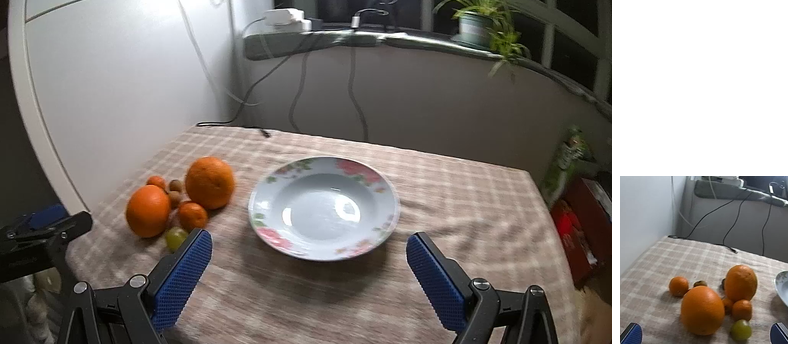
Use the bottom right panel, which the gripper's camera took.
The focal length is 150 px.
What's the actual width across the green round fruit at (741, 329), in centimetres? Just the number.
3.2
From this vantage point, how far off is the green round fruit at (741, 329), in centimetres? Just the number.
21.7
